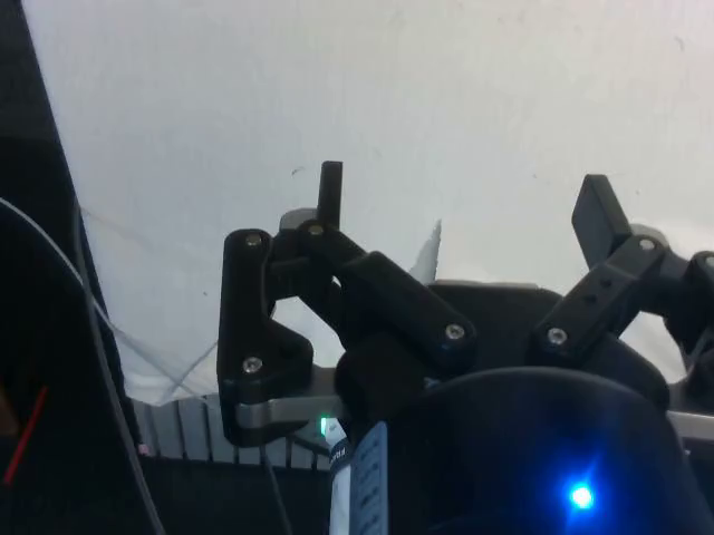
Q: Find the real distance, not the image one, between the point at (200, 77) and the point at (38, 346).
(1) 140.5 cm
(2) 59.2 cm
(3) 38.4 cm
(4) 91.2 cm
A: 1
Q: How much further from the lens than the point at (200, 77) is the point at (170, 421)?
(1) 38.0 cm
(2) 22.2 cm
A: 1
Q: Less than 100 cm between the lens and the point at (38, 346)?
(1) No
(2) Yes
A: 1
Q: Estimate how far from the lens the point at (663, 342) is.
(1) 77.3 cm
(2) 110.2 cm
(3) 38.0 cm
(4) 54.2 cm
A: 1
